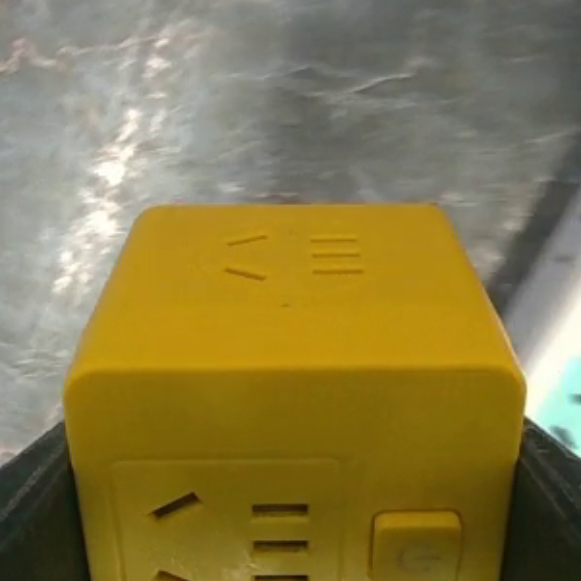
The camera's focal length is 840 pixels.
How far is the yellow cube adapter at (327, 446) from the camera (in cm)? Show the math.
Actual span ~ 5.6 cm
Endpoints: (70, 449), (518, 445)
Apparent span = sqrt((518 - 70)**2 + (449 - 445)**2) = 448 px
Depth = focal length * actual span / apparent span = 840 * 5.6 / 448 = 10.5 cm
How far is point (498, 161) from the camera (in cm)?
23.3
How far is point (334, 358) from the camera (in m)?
0.10
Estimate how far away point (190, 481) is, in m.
0.11
